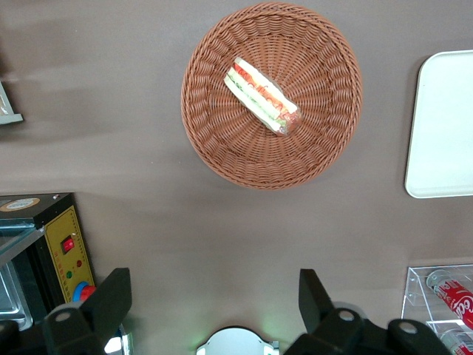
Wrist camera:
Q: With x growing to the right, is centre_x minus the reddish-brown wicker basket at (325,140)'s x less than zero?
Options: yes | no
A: yes
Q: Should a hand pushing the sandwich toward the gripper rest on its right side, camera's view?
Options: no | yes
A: yes
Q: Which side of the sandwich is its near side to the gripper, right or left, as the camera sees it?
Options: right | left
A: left
